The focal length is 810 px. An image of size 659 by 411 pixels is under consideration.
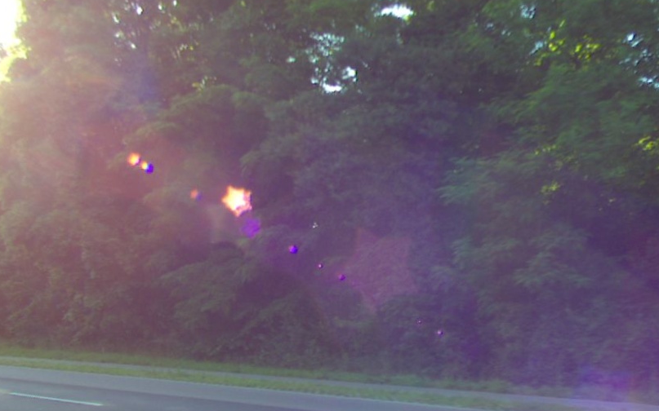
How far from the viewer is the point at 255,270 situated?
23.2 m

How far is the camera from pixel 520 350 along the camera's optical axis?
16453 millimetres

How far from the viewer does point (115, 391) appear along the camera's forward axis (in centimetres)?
1516

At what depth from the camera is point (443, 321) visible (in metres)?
19.2

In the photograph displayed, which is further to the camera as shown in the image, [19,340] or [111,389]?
[19,340]

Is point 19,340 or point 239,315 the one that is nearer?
point 239,315

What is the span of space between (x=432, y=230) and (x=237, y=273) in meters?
6.93

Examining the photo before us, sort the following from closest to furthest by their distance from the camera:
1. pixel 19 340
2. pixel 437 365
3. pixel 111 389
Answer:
1. pixel 111 389
2. pixel 437 365
3. pixel 19 340

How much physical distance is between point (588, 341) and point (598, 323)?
0.40m

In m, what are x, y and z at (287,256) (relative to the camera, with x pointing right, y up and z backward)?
(-1.27, -1.52, -24.82)

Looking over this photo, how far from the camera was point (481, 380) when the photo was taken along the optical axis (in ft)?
60.5

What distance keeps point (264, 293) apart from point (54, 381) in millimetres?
8806

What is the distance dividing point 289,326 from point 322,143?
248 inches

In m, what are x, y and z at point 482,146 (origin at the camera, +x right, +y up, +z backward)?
(3.91, 1.45, -20.78)

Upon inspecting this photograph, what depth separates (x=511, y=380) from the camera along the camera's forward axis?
17.5m

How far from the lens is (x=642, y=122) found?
52.5 ft

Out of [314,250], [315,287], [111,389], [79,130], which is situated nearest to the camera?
[111,389]

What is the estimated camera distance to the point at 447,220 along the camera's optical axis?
66.5 feet

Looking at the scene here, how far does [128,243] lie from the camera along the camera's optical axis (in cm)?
2760

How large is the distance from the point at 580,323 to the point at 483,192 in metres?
3.52

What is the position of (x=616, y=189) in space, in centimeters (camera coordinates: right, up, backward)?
(647, 36, -1802)

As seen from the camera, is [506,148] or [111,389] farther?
[506,148]

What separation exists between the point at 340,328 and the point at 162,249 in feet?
22.2
